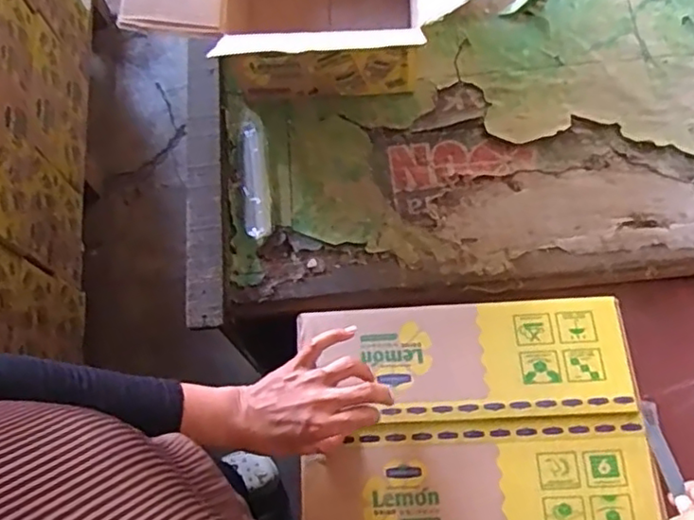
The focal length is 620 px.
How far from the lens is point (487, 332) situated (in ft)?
2.12

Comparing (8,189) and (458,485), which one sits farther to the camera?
(8,189)

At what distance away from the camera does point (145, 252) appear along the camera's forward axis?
1.56m

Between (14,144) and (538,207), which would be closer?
(538,207)

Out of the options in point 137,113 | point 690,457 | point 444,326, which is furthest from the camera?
point 137,113

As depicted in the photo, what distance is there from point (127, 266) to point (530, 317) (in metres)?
1.15

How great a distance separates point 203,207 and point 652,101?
609 mm

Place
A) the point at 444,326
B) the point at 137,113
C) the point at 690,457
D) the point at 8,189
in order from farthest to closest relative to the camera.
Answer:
the point at 137,113 → the point at 8,189 → the point at 690,457 → the point at 444,326

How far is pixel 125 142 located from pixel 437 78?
1052 millimetres

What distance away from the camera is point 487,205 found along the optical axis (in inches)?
31.39

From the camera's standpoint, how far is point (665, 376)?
29.55 inches

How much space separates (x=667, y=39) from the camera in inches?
34.11

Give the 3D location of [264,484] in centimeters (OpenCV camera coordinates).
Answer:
(-17.4, 47.4, 131.4)

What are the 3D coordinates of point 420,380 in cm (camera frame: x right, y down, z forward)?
(7.4, 12.2, 62.8)

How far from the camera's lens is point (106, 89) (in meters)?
1.69

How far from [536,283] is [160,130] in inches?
49.16

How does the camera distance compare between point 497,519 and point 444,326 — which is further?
point 444,326

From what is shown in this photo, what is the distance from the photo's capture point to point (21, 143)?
1.17 meters

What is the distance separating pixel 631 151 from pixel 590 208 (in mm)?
101

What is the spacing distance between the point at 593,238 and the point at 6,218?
3.169 feet

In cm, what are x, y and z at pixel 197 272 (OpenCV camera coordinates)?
(-17.8, 1.5, 74.1)

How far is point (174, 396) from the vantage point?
536 millimetres

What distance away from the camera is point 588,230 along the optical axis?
0.78 m
